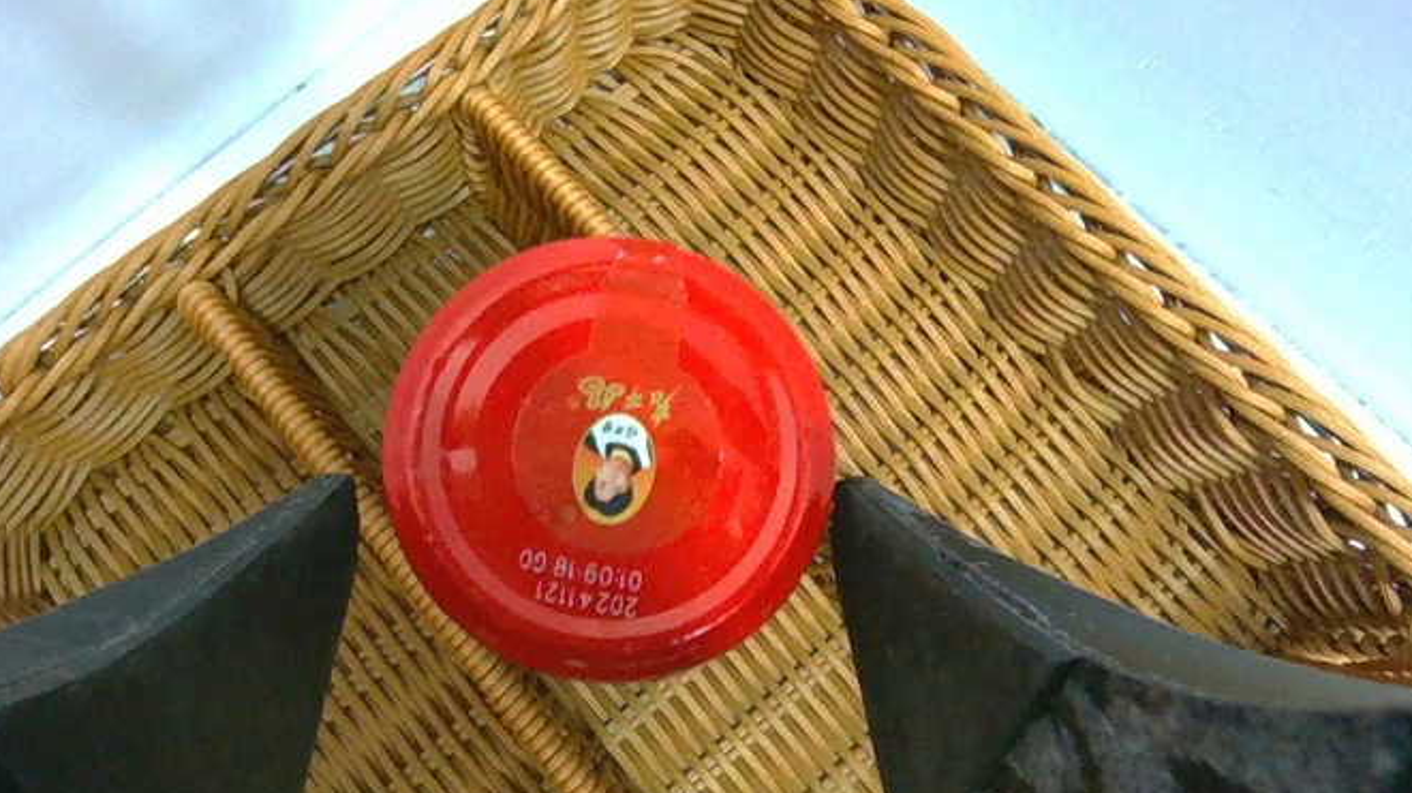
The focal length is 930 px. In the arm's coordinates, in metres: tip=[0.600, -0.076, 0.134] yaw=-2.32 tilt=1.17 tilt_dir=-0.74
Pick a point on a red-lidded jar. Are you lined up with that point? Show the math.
Red-lidded jar: pixel (608, 458)
Going straight down, the gripper lands at: (591, 494)
Gap right in the image ≈ 0.004 m
Gap up in the image ≈ 0.001 m
Image right, in the arm's axes = (cos(yaw), sin(yaw)) = (cos(-2.32), sin(-2.32)) = (-0.681, -0.732)
Image up, in the arm's axes = (-sin(yaw), cos(yaw)) = (0.732, -0.681)
Move = gap right · image right + gap up · image up = 0.004 · (-0.681, -0.732) + 0.001 · (0.732, -0.681) = (-0.002, -0.004) m
New position = tip + move = (0.600, -0.076) + (-0.002, -0.004) = (0.598, -0.080) m
Length of the move = √((-0.002)² + (-0.004)²) = 0.004 m
Lined up (within 0.02 m)? 0.004 < 0.02, so yes
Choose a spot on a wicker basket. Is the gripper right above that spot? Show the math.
Wicker basket: pixel (989, 268)
Going straight down, the gripper lands at: (591, 494)
Gap right in the image ≈ 0.113 m
Gap up in the image ≈ 0.084 m
Image right, in the arm's axes = (cos(yaw), sin(yaw)) = (cos(-2.32), sin(-2.32)) = (-0.681, -0.732)
Image up, in the arm's axes = (-sin(yaw), cos(yaw)) = (0.732, -0.681)
Move = gap right · image right + gap up · image up = 0.113 · (-0.681, -0.732) + 0.084 · (0.732, -0.681) = (-0.015, -0.140) m
New position = tip + move = (0.600, -0.076) + (-0.015, -0.140) = (0.585, -0.216) m
Length of the move = √((-0.015)² + (-0.140)²) = 0.141 m
Lined up (within 0.02 m)? 0.141 ≥ 0.02, so no
